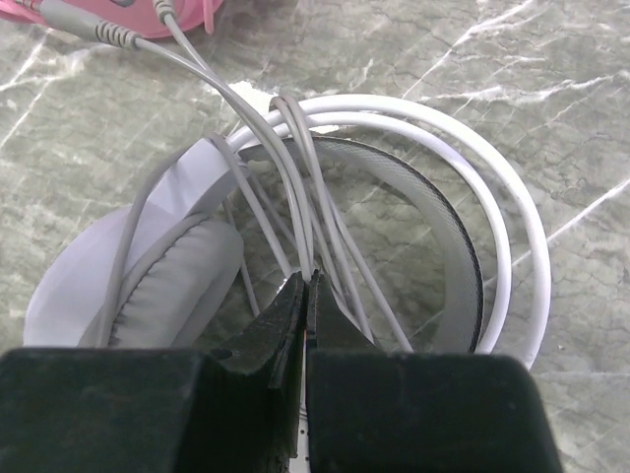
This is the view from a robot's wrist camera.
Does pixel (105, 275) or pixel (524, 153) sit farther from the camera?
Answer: pixel (524, 153)
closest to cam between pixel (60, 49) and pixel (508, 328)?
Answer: pixel (508, 328)
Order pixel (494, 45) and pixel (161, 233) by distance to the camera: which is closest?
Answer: pixel (161, 233)
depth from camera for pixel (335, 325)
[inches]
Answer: 3.7
